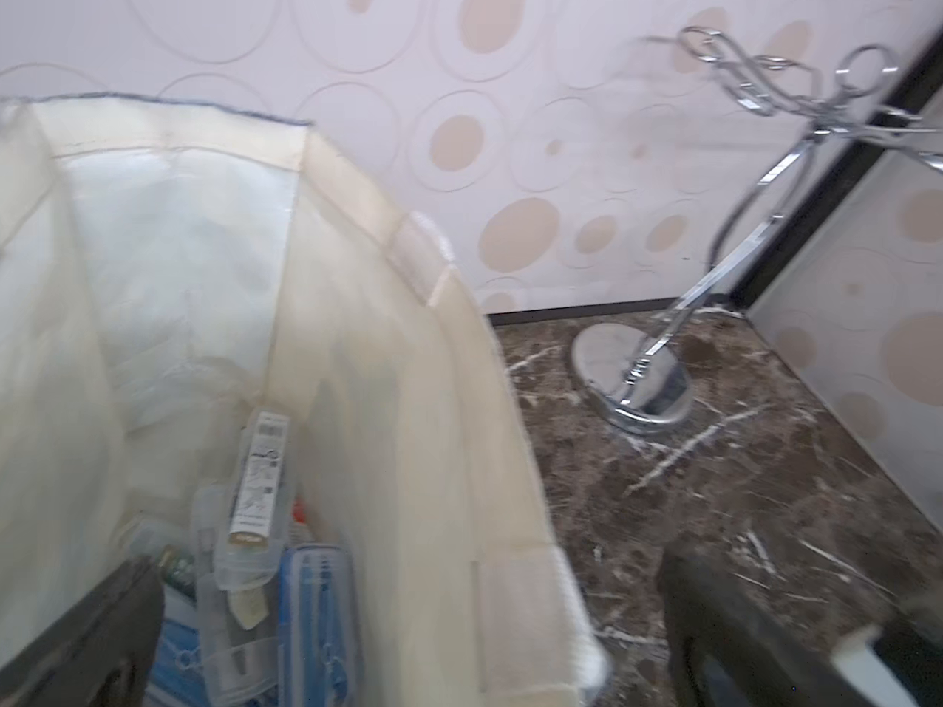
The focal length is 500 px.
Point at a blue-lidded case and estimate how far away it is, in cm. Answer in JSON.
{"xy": [319, 657], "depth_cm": 29.8}
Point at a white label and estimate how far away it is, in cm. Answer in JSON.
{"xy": [255, 502], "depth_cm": 34.2}
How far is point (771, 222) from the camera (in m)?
0.461
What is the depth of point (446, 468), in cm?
22.1
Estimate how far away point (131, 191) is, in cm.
27.8
